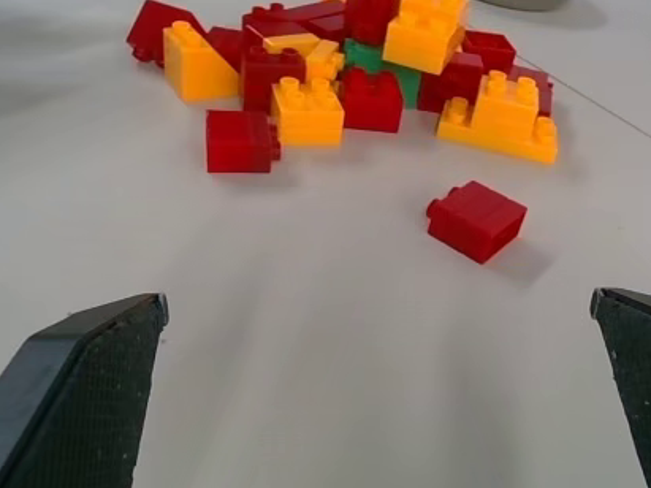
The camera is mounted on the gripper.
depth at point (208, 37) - 0.355 m
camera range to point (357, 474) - 0.170 m
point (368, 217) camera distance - 0.267 m
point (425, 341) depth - 0.214 m
